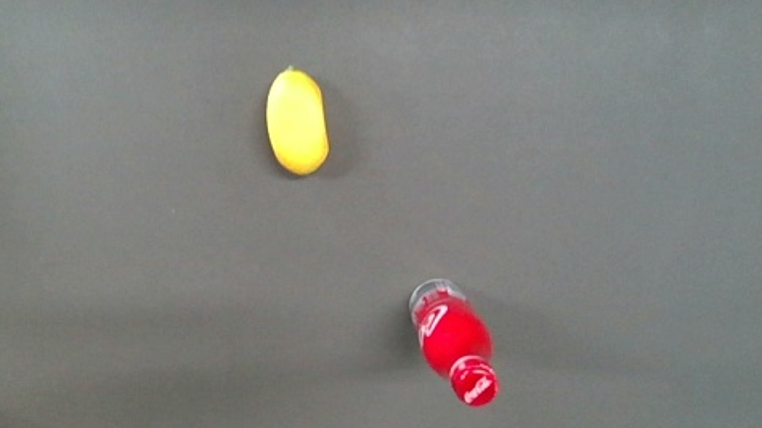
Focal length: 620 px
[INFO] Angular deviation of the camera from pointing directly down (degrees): 8
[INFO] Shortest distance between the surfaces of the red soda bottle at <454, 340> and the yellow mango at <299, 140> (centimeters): 13.8
